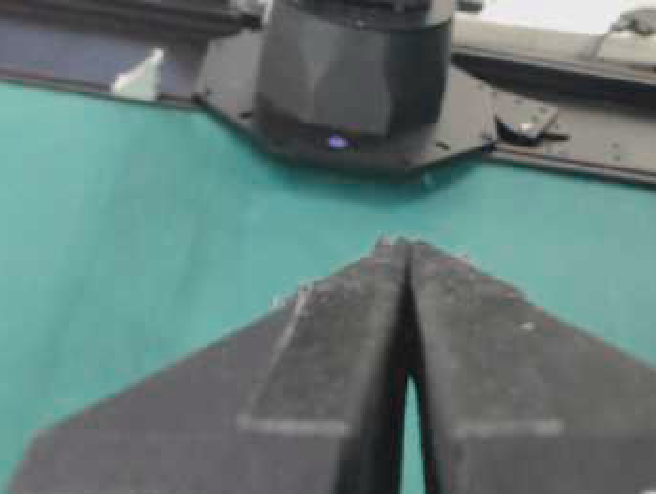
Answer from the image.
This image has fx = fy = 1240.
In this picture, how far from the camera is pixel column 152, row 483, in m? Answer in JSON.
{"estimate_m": 0.076}
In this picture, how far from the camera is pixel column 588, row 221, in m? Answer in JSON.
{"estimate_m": 0.766}
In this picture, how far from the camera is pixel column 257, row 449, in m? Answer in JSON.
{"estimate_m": 0.079}
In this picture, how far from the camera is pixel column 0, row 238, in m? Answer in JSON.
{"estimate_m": 0.662}
